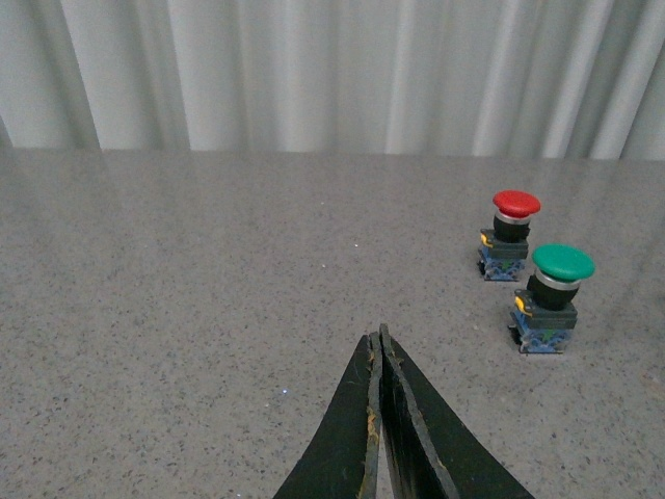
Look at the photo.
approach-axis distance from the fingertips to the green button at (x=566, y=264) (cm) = 15
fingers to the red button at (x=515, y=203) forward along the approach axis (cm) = 24
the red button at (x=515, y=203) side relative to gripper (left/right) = right
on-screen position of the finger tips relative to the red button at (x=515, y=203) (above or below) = below
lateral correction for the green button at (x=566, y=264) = right
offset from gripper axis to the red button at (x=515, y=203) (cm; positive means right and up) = 14, -7
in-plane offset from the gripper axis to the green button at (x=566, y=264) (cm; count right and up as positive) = 14, -7
